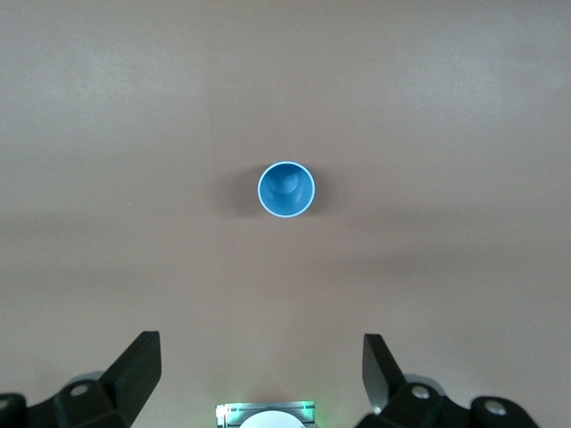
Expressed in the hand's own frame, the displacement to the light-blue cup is 1 cm to the right, 6 cm up and 43 cm forward.
